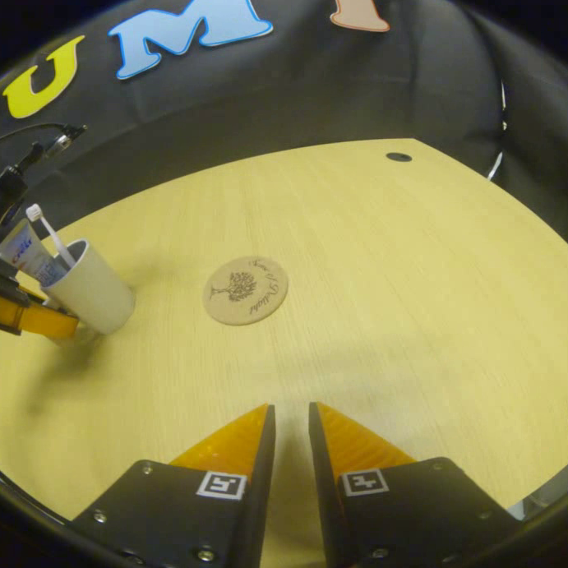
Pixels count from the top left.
What width must the gripper clear to close on the round coaster?
Answer:
Something like 9.2 cm.
